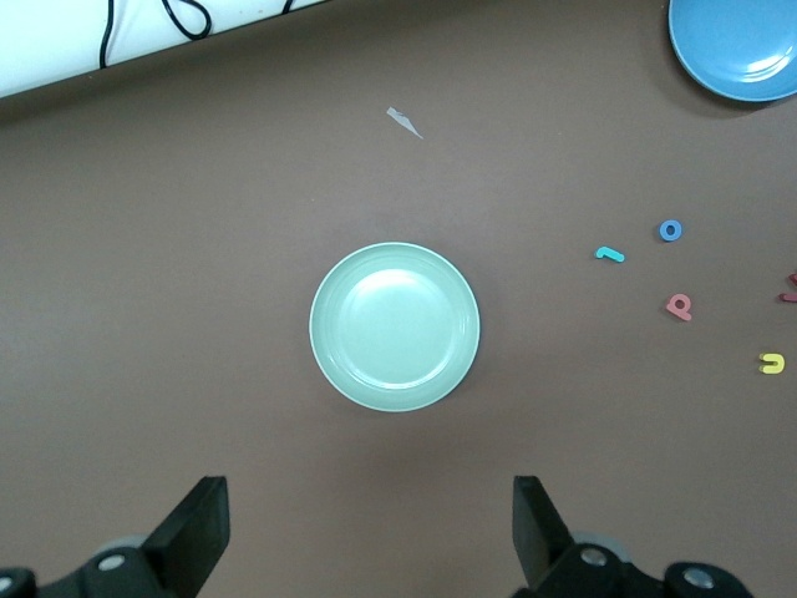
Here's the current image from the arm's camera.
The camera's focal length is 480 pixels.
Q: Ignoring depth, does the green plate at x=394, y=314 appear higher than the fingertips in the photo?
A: yes
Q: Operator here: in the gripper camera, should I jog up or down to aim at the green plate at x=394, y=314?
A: up
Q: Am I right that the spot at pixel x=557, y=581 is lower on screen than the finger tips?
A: yes
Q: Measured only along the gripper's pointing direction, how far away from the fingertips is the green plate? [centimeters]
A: 41.4
